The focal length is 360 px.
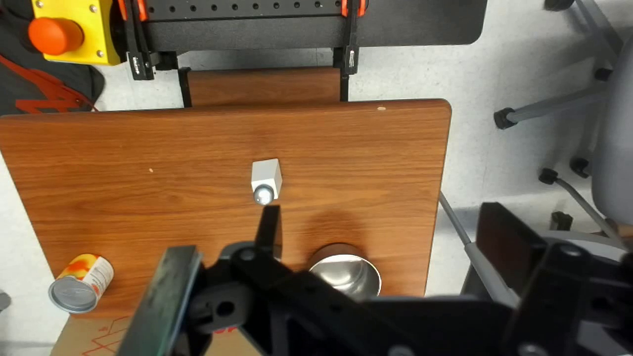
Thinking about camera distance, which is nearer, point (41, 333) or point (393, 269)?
point (393, 269)

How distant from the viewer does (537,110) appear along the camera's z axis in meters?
1.24

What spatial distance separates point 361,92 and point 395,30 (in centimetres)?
80.2

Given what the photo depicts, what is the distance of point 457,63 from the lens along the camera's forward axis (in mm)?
1242

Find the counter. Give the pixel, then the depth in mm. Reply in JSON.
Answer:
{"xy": [197, 143], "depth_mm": 478}

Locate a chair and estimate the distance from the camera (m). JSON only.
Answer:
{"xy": [614, 154], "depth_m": 0.809}

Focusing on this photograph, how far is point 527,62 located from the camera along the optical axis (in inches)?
49.10

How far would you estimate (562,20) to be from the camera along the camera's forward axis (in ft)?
3.91

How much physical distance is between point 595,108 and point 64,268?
1649 millimetres

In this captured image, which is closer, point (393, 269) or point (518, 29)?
point (393, 269)

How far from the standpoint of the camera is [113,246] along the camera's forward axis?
0.54 m

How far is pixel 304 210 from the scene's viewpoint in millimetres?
535

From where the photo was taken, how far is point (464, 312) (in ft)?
0.30

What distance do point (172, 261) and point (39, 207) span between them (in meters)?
0.53

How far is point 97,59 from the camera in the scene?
1.365 ft

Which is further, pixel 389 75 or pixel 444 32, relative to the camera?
pixel 389 75

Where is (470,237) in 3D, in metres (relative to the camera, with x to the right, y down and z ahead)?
(0.651, 0.247, 1.552)

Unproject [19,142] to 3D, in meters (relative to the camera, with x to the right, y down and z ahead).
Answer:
(-0.380, -0.047, 0.462)

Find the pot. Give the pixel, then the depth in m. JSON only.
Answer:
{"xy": [347, 271], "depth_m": 0.581}

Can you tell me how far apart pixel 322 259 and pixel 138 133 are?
29.9 centimetres
